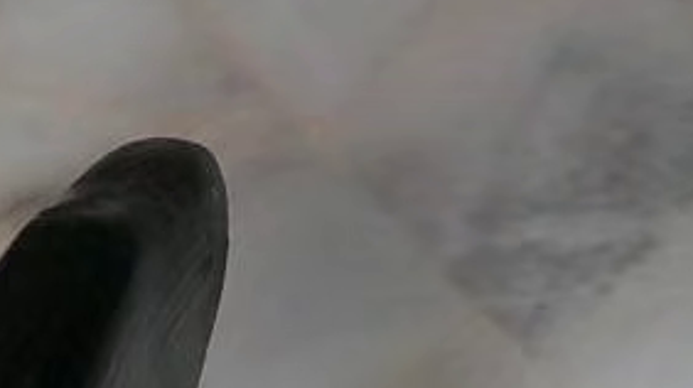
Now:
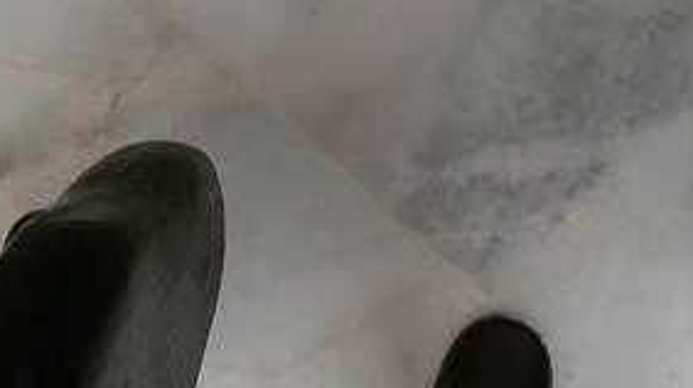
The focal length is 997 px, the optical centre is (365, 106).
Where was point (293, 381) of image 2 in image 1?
out of view
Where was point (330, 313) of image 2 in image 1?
[374, 366]
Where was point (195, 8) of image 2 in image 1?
[263, 59]
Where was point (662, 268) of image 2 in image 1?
out of view
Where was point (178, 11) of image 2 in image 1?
[246, 60]
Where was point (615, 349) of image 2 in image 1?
out of view
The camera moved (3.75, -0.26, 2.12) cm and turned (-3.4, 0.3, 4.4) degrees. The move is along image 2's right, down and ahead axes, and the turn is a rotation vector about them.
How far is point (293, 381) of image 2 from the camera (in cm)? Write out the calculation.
Same point in image 1: out of view, so can't triangulate
Depth by eye ≈ 65.7 cm
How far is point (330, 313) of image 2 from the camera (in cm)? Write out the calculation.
Same point in image 1: (374, 366)
Lens distortion: small
Corrected for the turn = (374, 366) rotated by (3.4, -0.3, -4.4) degrees = (386, 303)
Parallax in x = 386 - 330 = 56 px
Pixels from centre = 386 - 365 = 21 px
Depth = (focal length · move right - pixels from centre · move ahead) / parallax = (997 · 3.75 - 21 · 2.12) / 56 = (3738.75 - 44.52) / 56 = 3694.23 / 56 = 66.0 cm
